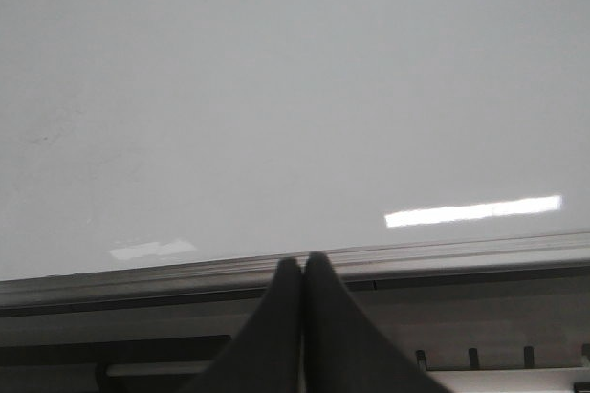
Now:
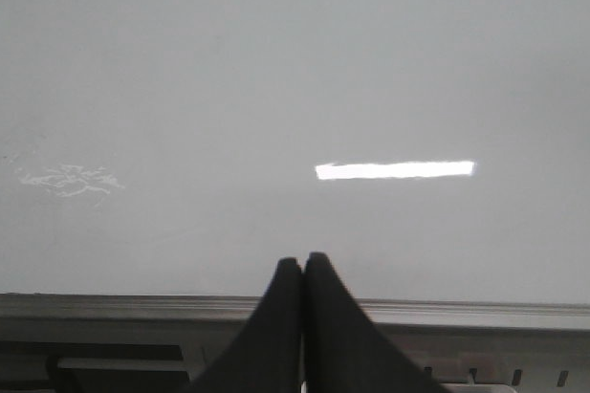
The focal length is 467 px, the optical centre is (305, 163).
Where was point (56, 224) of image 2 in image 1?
[94, 198]
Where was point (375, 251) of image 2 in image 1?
[436, 184]
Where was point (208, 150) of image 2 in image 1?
[241, 100]
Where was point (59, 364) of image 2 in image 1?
[108, 372]
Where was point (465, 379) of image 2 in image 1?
[576, 361]
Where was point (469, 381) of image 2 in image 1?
[584, 363]
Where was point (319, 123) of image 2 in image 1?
[357, 52]
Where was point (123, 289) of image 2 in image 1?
[162, 259]
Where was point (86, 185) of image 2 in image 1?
[122, 154]
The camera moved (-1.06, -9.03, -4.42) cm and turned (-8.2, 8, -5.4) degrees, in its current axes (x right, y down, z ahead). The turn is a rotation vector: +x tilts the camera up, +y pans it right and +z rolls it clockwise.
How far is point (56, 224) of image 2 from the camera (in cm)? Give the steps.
Same point in image 1: (94, 198)
Lens distortion: small
With the camera's turn undone = (94, 198) rotated by (8.2, -8, 5.4) degrees = (10, 106)
Disparity in y = 106 - 224 = -118 px
Pixels from centre = 106 - 163 = -57 px
Depth = (focal length * move down - pixels from centre * move ahead) / disparity = (467 * (-9.03) - (-57) * (-4.42)) / (-118) = (-4217.01 - 251.94) / (-118) = -4468.95 / (-118) = 37.9 cm
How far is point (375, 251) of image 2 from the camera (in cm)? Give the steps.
Same point in image 1: (436, 184)
Lens distortion: small
With the camera's turn undone = (436, 184) rotated by (8.2, -8, 5.4) degrees = (369, 126)
Disparity in y = 126 - 251 = -125 px
Pixels from centre = 126 - 163 = -37 px
Depth = (focal length * move down - pixels from centre * move ahead) / disparity = (467 * (-9.03) - (-37) * (-4.42)) / (-125) = (-4217.01 - 163.54) / (-125) = -4380.55 / (-125) = 35.0 cm
